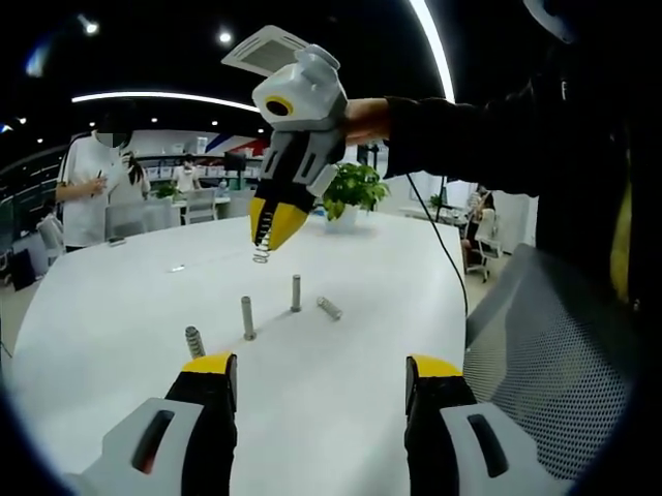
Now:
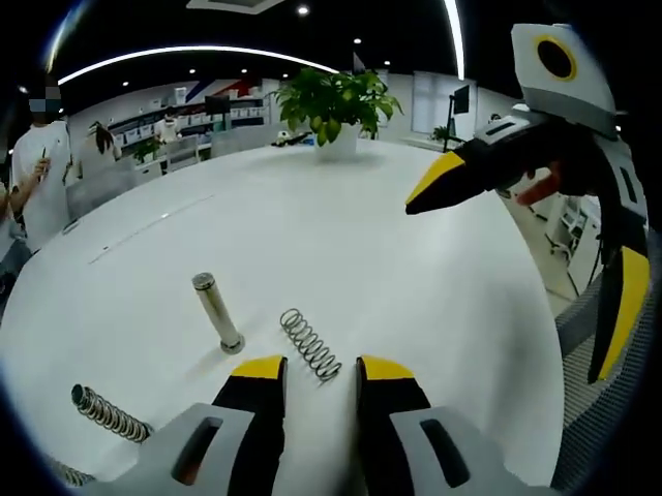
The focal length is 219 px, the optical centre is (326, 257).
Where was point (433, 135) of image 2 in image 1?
[429, 203]
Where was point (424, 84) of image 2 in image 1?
hidden
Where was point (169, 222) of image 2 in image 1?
[231, 260]
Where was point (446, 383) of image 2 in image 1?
[385, 325]
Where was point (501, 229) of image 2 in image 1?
[446, 275]
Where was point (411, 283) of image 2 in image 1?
[374, 295]
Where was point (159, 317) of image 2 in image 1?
[252, 300]
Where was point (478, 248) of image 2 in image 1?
[421, 284]
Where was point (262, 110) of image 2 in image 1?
hidden
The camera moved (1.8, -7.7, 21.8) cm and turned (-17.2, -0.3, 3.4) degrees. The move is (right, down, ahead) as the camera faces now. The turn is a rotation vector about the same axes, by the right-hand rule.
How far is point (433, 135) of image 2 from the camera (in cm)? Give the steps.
Same point in image 1: (429, 203)
Lens distortion: too large to triangulate
Depth ≈ 322.7 cm
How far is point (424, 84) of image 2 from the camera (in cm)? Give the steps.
Same point in image 1: hidden, so can't triangulate
Depth ≈ 363.5 cm
